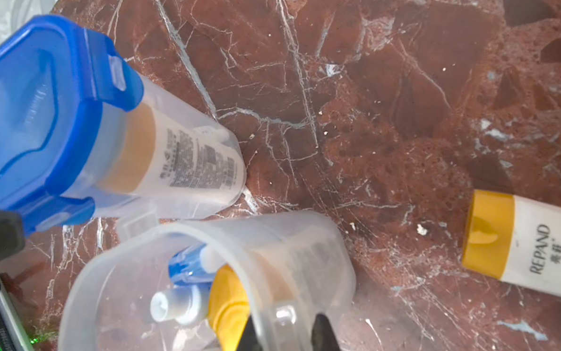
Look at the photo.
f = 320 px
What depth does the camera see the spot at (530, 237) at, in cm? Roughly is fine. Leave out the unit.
16

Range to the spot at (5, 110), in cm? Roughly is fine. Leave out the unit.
14

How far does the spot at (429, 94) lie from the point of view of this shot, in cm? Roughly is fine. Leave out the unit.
21

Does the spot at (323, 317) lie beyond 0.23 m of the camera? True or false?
false

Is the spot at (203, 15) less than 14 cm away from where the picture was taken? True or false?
false

